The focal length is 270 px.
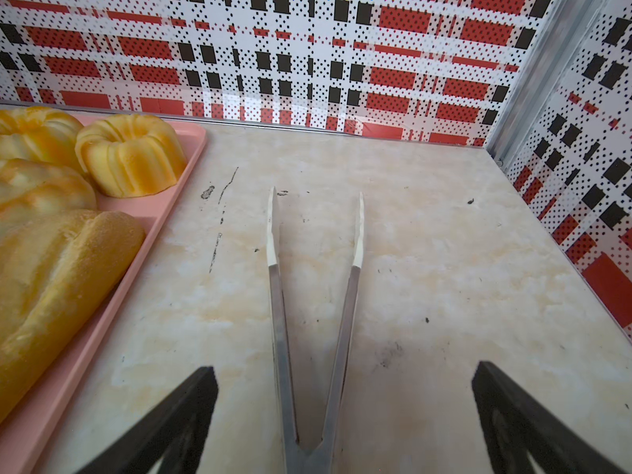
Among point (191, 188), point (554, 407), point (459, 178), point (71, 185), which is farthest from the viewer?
point (459, 178)

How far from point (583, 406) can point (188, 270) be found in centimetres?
29.8

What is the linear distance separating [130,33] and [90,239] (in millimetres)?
349

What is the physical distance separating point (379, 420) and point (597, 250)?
321mm

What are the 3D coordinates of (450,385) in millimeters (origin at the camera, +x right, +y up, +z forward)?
(90, -92, 171)

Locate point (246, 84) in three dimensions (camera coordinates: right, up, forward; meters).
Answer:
(-0.105, 0.222, 0.422)

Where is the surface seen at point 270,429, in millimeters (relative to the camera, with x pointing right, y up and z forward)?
(-25, -103, 157)

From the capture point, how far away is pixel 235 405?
0.164 m

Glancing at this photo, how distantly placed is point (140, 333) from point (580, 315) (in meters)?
0.340

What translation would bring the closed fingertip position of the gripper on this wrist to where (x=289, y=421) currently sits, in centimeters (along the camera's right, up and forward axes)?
(-2.3, -4.9, 6.0)

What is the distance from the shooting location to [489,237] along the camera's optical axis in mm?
263

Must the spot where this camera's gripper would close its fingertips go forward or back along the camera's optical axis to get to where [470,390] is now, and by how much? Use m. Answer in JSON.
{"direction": "back", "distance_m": 0.018}

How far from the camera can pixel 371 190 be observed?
1.007ft

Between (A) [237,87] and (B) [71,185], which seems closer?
(B) [71,185]

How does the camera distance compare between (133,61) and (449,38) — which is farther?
(133,61)

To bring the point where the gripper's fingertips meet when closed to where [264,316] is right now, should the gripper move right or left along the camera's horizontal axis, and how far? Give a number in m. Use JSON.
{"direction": "left", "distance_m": 0.045}

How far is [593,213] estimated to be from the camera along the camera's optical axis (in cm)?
28.0

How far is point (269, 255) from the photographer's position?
0.767ft

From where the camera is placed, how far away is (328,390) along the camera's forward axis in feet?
0.556

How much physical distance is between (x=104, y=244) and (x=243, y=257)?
91 mm

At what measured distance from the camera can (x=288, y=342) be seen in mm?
189

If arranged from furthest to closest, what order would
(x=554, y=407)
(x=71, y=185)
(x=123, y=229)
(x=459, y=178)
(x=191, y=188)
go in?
(x=459, y=178) → (x=191, y=188) → (x=71, y=185) → (x=123, y=229) → (x=554, y=407)

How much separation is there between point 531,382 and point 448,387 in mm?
61

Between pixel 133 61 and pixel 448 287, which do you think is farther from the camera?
pixel 133 61

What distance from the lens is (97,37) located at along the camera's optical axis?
39.2cm

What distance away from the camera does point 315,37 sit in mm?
369

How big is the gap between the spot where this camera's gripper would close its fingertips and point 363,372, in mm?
92
